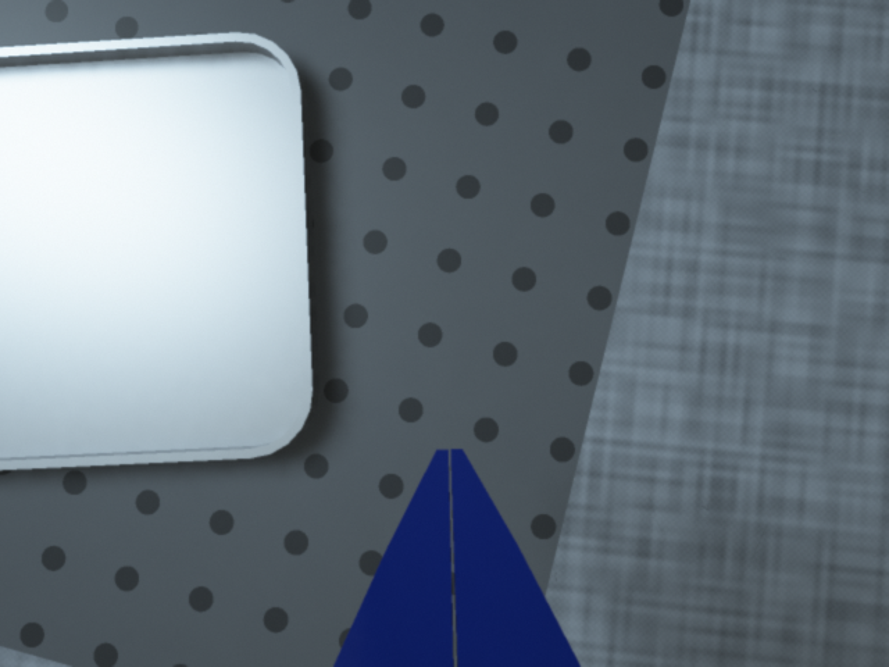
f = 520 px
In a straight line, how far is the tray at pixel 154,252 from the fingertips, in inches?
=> The distance from the fingertips to the tray at pixel 154,252 is 6.6 inches.
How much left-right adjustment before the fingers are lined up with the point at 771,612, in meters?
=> The left/right gap between the gripper fingers and the point at 771,612 measures 0.140 meters to the right.
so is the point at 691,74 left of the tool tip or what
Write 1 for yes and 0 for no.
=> 0
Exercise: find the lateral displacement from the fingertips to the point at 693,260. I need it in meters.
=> Compared with the fingertips, the point at 693,260 sits off to the side by 0.110 meters to the right.
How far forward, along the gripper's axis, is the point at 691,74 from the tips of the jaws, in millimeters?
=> The gripper's remaining advance to be level with the point at 691,74 is 109 millimeters.
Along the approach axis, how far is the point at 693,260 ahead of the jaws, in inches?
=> Depth-wise, along the approach, the point at 693,260 lies in front of the fingers by 3.3 inches.
